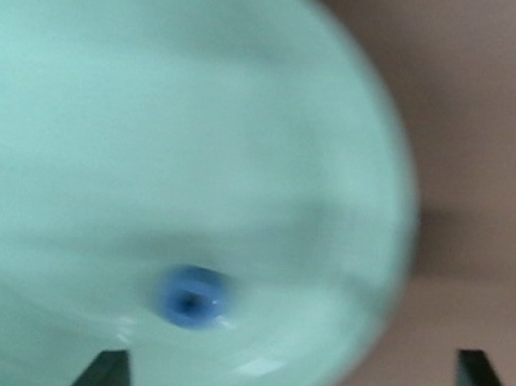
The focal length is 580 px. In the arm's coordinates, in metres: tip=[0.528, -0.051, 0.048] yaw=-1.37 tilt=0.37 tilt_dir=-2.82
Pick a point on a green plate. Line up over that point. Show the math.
Green plate: at (30, 81)
Spot straight below the gripper: (294, 256)
Gap right in the picture ≈ -0.080 m
Gap up in the picture ≈ 0.069 m
Picture right, in the arm's axes = (cos(yaw), sin(yaw)) = (cos(-1.37), sin(-1.37)) = (0.199, -0.980)
Picture up, in the arm's axes = (-sin(yaw), cos(yaw)) = (0.980, 0.199)
Move = gap right × picture right + gap up × picture up = -0.080 × (0.199, -0.980) + 0.069 × (0.980, 0.199) = (0.052, 0.092) m
Goal = tip + move = (0.528, -0.051) + (0.052, 0.092) = (0.580, 0.041) m
Distance to move = √(0.052² + 0.092²) = 0.106 m
Lined up to begin with (within 0.02 m)? 0.106 ≥ 0.02, so no
